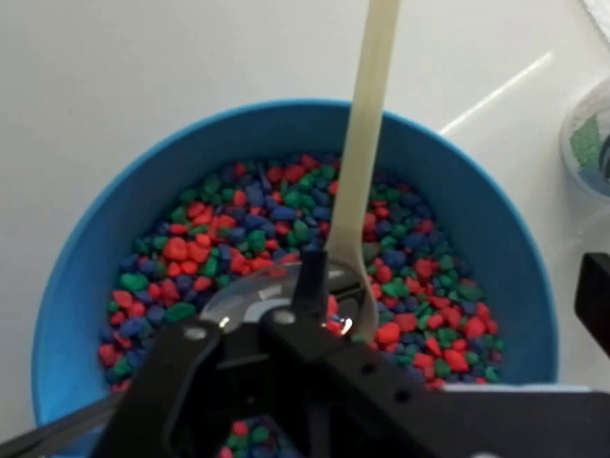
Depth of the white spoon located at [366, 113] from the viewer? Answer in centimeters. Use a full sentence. The estimated depth of the white spoon located at [366, 113] from the camera is 15.6 centimeters.
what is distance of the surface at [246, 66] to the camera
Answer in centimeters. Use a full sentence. The estimated depth of the surface at [246, 66] from the camera is 24.2 centimeters.
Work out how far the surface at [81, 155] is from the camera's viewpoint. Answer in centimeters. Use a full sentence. The depth of the surface at [81, 155] is 23.8 centimeters.
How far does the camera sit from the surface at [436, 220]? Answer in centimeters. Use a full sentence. From where the picture was taken, the surface at [436, 220] is about 21.0 centimeters away.
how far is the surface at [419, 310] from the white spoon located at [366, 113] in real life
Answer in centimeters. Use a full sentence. The estimated distance from the surface at [419, 310] to the white spoon located at [366, 113] is 9.0 centimeters.
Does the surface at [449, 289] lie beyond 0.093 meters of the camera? Yes
